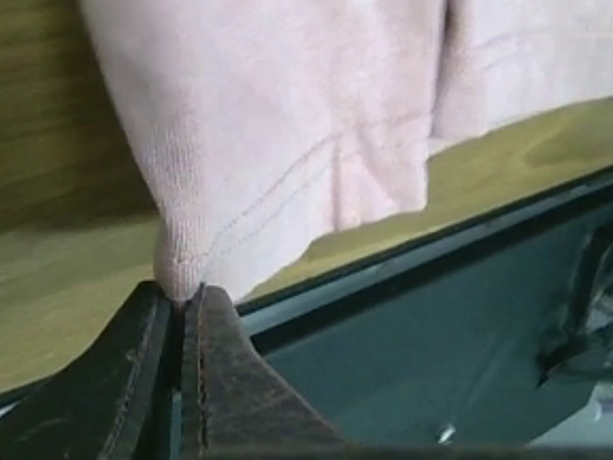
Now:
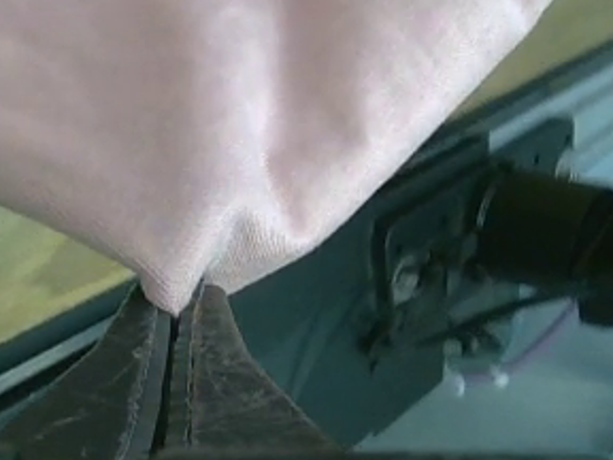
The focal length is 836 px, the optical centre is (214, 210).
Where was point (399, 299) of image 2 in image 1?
[597, 321]
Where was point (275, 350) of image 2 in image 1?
[468, 356]
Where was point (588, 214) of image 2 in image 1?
out of view
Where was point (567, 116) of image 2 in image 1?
out of view
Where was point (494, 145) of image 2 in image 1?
out of view
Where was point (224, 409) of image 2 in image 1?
on the gripper
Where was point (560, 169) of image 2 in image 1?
out of view
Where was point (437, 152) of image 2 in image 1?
out of view
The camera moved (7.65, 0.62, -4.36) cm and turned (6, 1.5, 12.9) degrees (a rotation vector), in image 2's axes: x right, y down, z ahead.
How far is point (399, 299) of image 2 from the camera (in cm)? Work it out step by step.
Same point in image 1: (597, 321)
Lens distortion: small
With the camera's turn undone = (597, 321) rotated by (-6, -1.5, -12.9) degrees = (601, 322)
Shift in x = 601 − 399 = 202 px
Pixels from centre = 601 − 214 = 387 px
Depth = (focal length × move right − pixels from centre × move ahead) / shift = (836 × 7.65 − 387 × (-4.36)) / 202 = (6395.4 − (-1687.32)) / 202 = 8082.72 / 202 = 40.0 cm
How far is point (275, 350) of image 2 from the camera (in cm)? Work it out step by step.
Same point in image 1: (468, 356)
Lens distortion: small
With the camera's turn undone = (468, 356) rotated by (-6, -1.5, -12.9) degrees = (486, 386)
Shift in x = 486 − 275 = 211 px
Pixels from centre = 486 − 214 = 272 px
Depth = (focal length × move right − pixels from centre × move ahead) / shift = (836 × 7.65 − 272 × (-4.36)) / 211 = (6395.4 − (-1185.92)) / 211 = 7581.32 / 211 = 35.9 cm
